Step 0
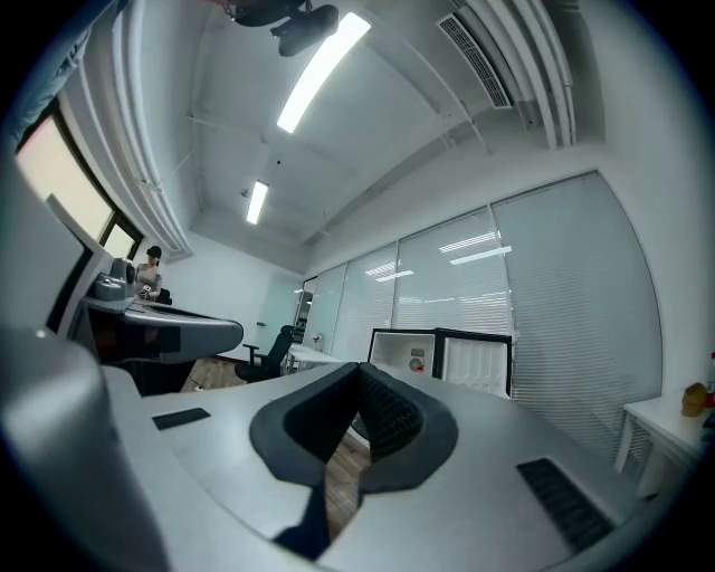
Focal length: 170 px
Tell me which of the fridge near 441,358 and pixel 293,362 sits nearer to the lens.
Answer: The fridge near 441,358.
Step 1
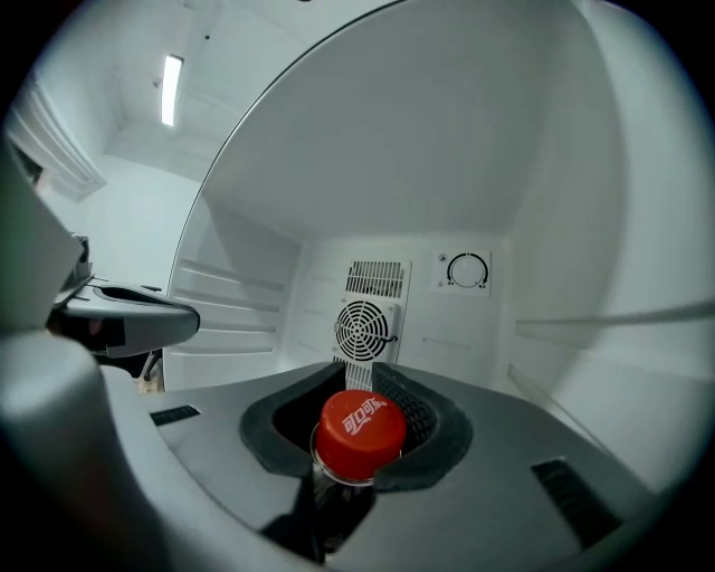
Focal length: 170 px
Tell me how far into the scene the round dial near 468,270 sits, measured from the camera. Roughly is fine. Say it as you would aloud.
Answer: Seventeen centimetres.
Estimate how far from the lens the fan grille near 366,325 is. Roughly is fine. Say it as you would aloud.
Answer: Twenty-one centimetres.
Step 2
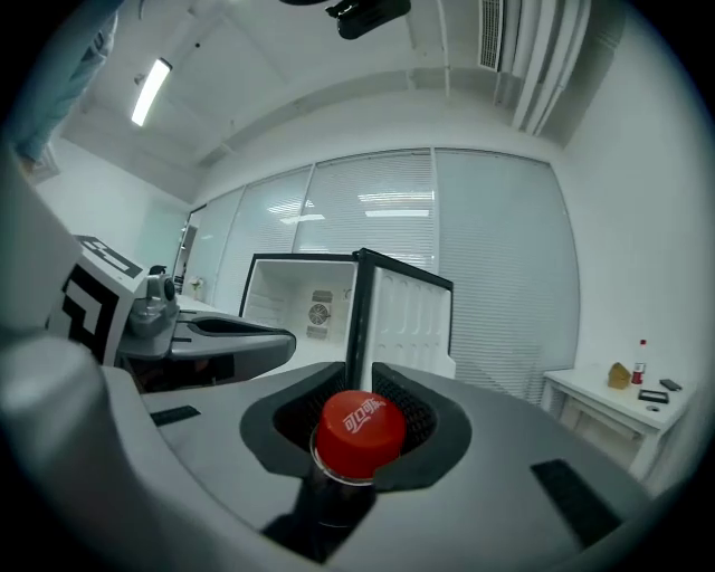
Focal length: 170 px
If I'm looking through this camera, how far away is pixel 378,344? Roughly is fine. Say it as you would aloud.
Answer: Forty centimetres.
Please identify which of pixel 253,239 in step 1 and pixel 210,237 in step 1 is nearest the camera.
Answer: Pixel 210,237 in step 1.
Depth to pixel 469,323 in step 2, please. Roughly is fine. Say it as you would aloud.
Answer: Eighty-seven centimetres.
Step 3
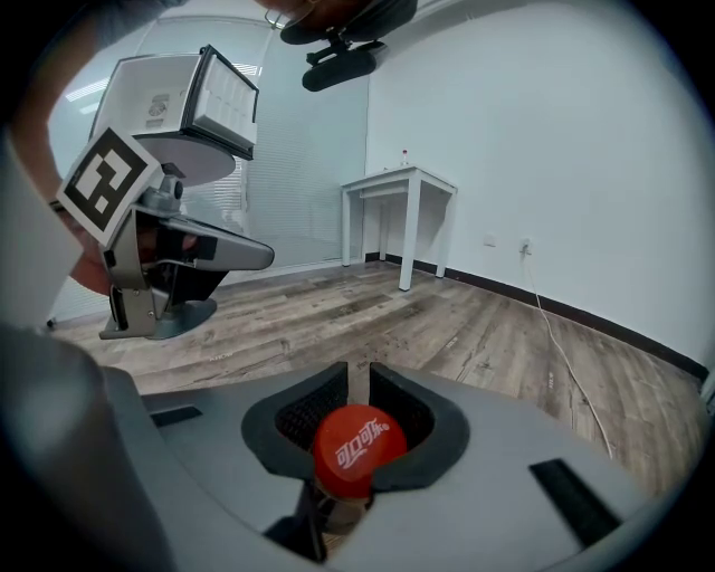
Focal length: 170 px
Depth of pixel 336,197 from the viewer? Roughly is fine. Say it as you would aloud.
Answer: One hundred forty-three centimetres.
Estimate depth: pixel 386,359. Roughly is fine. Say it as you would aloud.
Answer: Fifty-one centimetres.
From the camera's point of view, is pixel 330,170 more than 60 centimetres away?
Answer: Yes.
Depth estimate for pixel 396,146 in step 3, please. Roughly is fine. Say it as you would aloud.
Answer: One hundred forty-one centimetres.
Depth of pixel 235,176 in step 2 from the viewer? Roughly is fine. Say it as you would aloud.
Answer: One hundred ninety-six centimetres.
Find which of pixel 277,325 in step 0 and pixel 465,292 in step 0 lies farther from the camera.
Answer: Pixel 277,325 in step 0.
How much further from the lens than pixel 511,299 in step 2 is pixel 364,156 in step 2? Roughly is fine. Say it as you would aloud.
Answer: Fifty centimetres.
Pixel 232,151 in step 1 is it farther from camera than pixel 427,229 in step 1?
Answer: No.
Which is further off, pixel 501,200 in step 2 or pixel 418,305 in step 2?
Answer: Pixel 501,200 in step 2.
